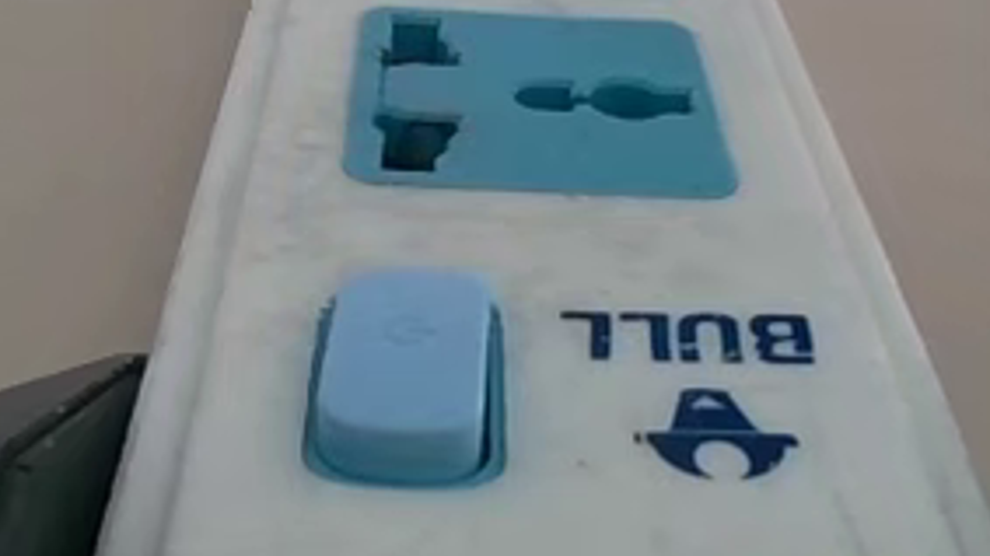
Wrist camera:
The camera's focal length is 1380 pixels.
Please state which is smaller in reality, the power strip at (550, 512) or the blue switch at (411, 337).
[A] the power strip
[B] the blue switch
[B] the blue switch
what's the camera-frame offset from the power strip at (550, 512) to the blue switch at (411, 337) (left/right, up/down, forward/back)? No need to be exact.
1cm to the left; 1cm up; 1cm forward
